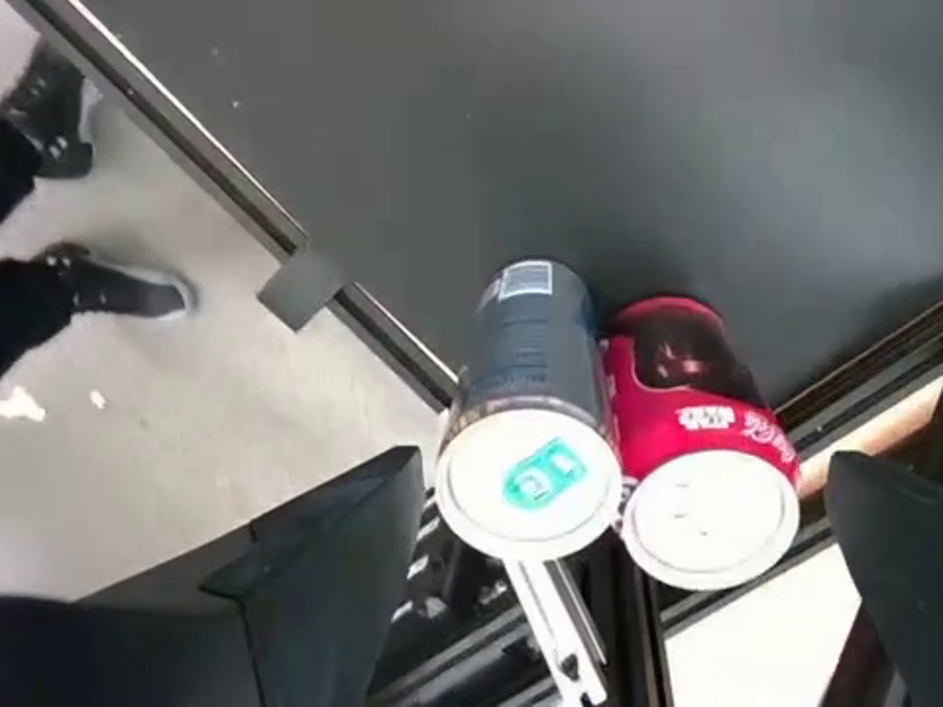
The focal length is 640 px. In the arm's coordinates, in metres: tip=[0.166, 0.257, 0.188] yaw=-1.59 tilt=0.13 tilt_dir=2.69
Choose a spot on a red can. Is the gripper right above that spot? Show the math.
Red can: pixel (710, 513)
Going straight down, the gripper lands at: (612, 205)
Error right in the picture ≈ 0.029 m
Error up in the picture ≈ -0.057 m
Picture right, in the arm's axes = (cos(yaw), sin(yaw)) = (cos(-1.59), sin(-1.59)) = (-0.019, -1.000)
Picture up, in the arm's axes = (-sin(yaw), cos(yaw)) = (1.000, -0.019)
Move = error right · picture right + error up · picture up = 0.029 · (-0.019, -1.000) + (-0.057) · (1.000, -0.019) = (-0.058, -0.028) m
Goal = tip + move = (0.166, 0.257) + (-0.058, -0.028) = (0.108, 0.229) m
Length of the move = √((-0.058)² + (-0.028)²) = 0.064 m
Lined up (within 0.02 m)? 0.064 ≥ 0.02, so no
